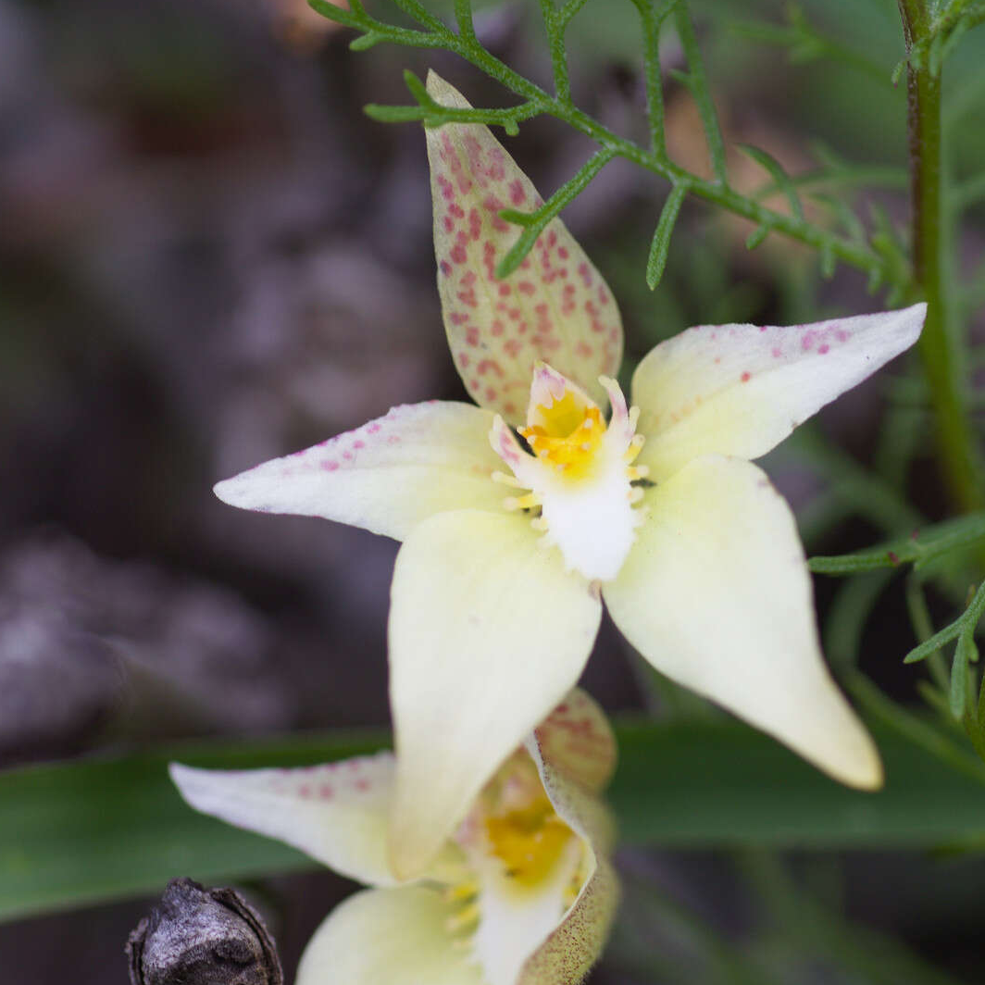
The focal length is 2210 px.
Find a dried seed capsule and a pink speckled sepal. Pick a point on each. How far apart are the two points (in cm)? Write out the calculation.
Dried seed capsule: at (209, 974), depth ≈ 9.2 cm
Pink speckled sepal: at (520, 302), depth ≈ 9.4 cm
Difference across the image ≈ 3.1 cm
Depth difference = 9.4 - 9.2 = 0.2 cm
Straight-line distance = sqrt(difference across the image^2 + depth difference^2) = sqrt(3.1^2 + 0.2^2) = 3.1 cm
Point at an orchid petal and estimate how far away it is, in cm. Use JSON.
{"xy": [475, 664], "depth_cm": 8.6}
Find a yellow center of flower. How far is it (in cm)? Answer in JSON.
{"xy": [522, 825], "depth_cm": 10.3}
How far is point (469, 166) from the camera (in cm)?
9.1
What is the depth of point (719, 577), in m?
0.087
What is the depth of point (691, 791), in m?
0.119
